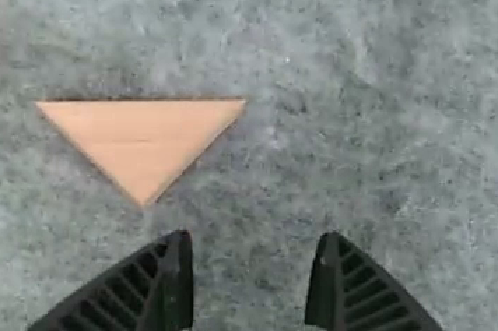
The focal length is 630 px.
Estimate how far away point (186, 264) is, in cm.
12.4
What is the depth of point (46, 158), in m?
0.150
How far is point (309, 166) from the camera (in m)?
0.159
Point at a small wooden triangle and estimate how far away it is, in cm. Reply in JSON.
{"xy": [140, 140], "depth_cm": 14.6}
